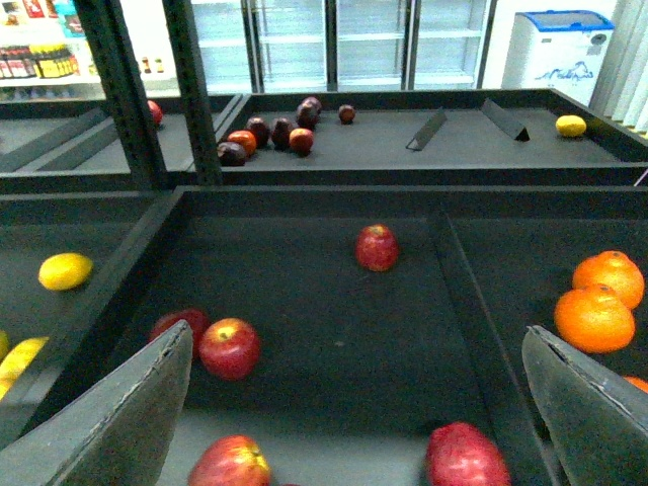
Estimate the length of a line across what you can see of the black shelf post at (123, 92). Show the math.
Physical size ~ 7.8 cm
Edges: (106, 98), (143, 87)
Size in the image = sqrt((143 - 106)**2 + (98 - 87)**2) = 39 px
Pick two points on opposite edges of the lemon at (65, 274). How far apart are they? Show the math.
Physical size ~ 6.9 cm
Edges: (65, 253), (65, 290)
Size in the image = 290 - 253 = 37 px
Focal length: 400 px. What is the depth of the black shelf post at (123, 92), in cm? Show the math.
Depth = focal length * physical size / size in the image = 400 * 7.8 / 39 = 80.0 cm
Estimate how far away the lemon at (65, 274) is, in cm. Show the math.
Depth = focal length * physical size / size in the image = 400 * 6.9 / 37 = 74.6 cm
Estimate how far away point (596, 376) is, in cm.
7.9
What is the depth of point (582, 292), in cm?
57.6
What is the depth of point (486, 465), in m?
0.380
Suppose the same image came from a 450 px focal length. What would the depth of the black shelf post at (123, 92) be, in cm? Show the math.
Depth = focal length * physical size / size in the image = 450 * 7.8 / 39 = 90.0 cm
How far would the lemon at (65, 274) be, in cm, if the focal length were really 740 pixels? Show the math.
Depth = focal length * physical size / size in the image = 740 * 6.9 / 37 = 138.0 cm
